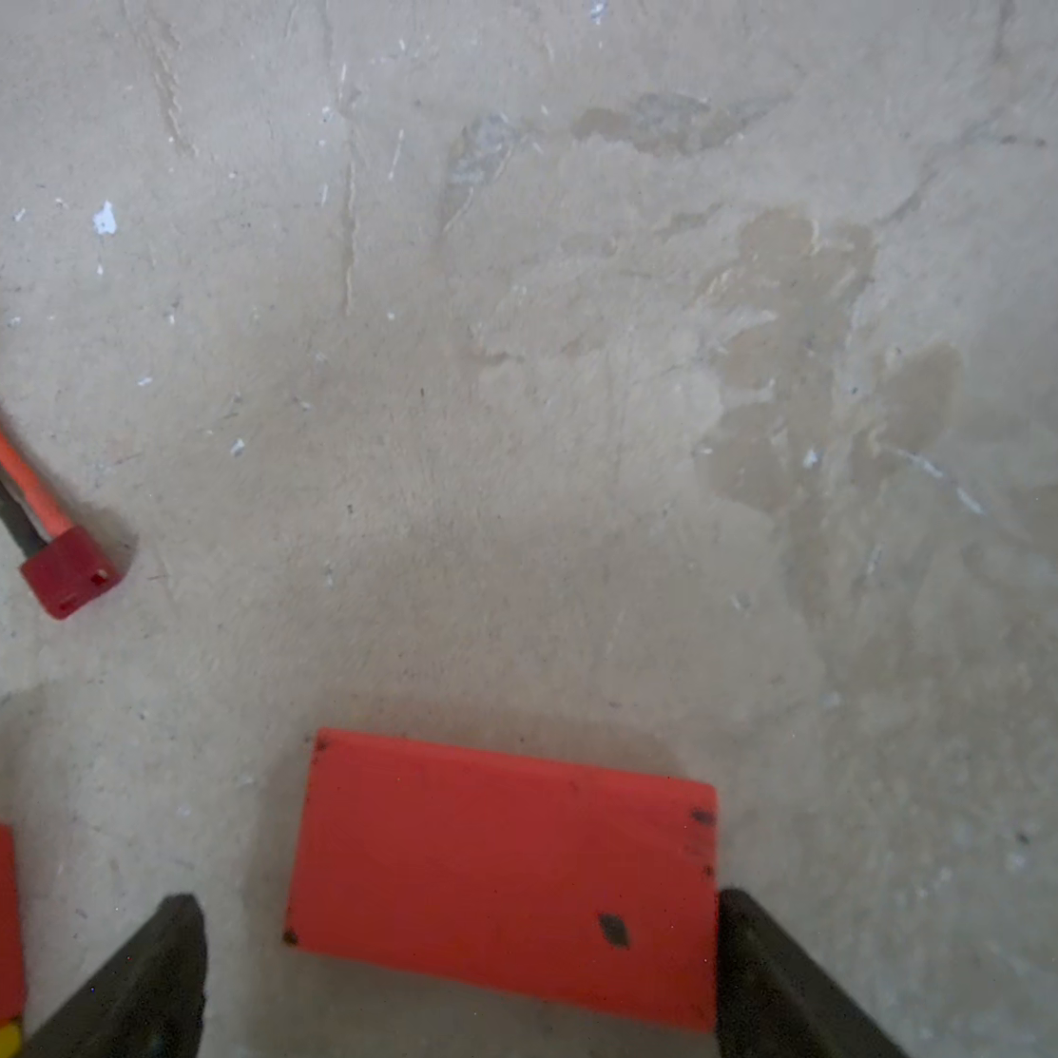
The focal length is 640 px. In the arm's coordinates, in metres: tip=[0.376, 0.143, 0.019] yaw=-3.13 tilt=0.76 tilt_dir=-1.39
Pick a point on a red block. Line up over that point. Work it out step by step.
Red block: pixel (490, 869)
Going straight down, the gripper lands at: (447, 932)
Error right in the image ≈ 0.007 m
Error up in the image ≈ 0.009 m
Image right, in the arm's axes = (cos(yaw), sin(yaw)) = (cos(-3.13), sin(-3.13)) = (-1.000, -0.012)
Image up, in the arm's axes = (-sin(yaw), cos(yaw)) = (0.012, -1.000)
Move = error right × image right + error up × image up = 0.007 × (-1.000, -0.012) + 0.009 × (0.012, -1.000) = (-0.007, -0.009) m
Target = tip + move = (0.376, 0.143) + (-0.007, -0.009) = (0.369, 0.134) m
Distance to move = √((-0.007)² + (-0.009)²) = 0.011 m
Already lined up (within 0.02 m)? 0.011 < 0.02, so yes
